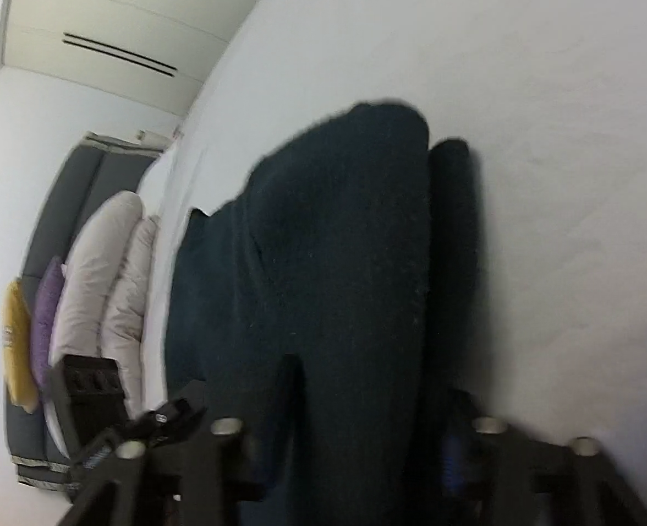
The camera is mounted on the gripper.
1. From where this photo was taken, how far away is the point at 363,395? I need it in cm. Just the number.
8.7
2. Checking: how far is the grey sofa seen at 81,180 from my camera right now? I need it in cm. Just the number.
160.0
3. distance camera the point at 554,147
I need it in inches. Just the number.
3.5
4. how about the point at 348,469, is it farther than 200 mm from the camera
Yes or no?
No
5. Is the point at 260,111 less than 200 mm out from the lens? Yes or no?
No
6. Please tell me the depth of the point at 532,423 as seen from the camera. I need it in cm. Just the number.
7.6
